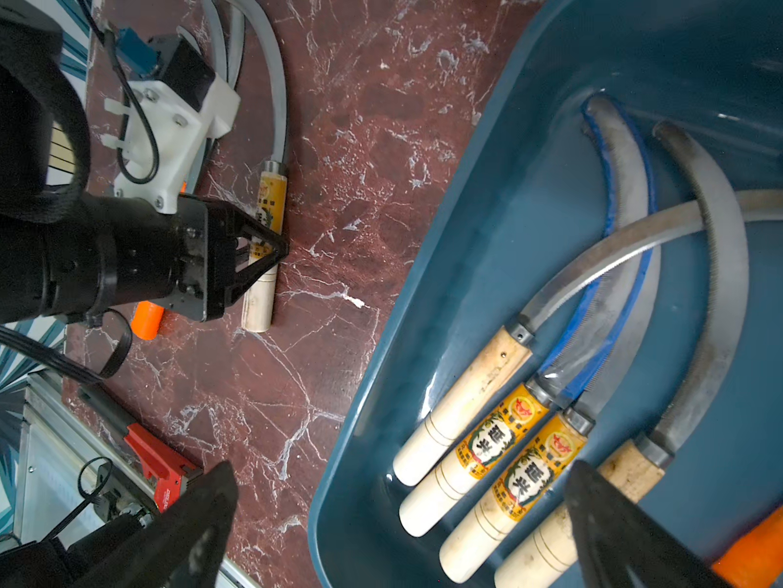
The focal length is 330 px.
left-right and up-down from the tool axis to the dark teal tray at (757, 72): 0.155 metres right; 0.103 metres up
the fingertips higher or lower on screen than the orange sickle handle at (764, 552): higher
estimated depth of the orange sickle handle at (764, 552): 0.170 metres
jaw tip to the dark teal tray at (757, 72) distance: 0.215 metres
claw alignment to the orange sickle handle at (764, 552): 0.188 metres right; 0.101 metres down
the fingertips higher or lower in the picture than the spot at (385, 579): higher
